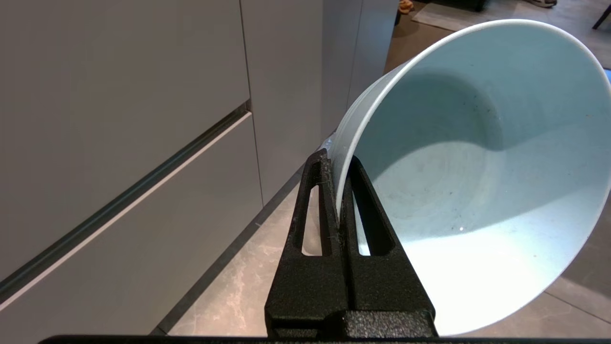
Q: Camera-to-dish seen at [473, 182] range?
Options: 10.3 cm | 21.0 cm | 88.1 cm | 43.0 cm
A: 21.0 cm
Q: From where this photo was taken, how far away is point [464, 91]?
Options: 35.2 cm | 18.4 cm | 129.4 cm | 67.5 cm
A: 18.4 cm
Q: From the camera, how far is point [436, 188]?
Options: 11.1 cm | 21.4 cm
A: 21.4 cm
